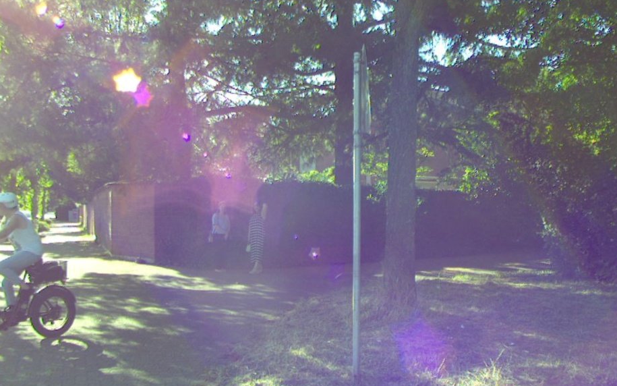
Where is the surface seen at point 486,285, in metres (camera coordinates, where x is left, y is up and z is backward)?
(-3.04, -1.54, -11.64)

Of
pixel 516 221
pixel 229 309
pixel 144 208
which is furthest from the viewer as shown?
pixel 516 221

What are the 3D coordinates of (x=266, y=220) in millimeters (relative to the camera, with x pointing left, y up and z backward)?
(1147, -705, -17666)

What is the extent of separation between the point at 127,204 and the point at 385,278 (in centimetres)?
1030

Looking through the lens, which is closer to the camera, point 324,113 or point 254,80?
point 254,80

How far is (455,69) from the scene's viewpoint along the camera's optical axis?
1501 cm

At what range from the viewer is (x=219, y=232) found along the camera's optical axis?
14687mm

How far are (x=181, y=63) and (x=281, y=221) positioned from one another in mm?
6187

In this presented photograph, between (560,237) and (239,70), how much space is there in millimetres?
7326

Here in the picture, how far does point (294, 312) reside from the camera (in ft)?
29.2

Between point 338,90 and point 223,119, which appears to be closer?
point 223,119

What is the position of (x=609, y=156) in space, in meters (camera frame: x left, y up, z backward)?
(-5.53, 0.64, -12.68)

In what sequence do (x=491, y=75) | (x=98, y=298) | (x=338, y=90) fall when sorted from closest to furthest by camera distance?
(x=98, y=298) < (x=491, y=75) < (x=338, y=90)

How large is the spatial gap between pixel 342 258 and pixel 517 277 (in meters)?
5.12

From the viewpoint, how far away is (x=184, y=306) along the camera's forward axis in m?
9.93

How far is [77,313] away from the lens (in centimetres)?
808

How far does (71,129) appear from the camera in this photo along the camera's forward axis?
40.3 feet

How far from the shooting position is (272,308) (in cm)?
1001

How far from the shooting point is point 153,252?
16.1 metres

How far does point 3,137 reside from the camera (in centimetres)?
1176

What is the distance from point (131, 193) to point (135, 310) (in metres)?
7.68

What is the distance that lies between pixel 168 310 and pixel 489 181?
1671 centimetres

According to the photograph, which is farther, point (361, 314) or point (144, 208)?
point (144, 208)
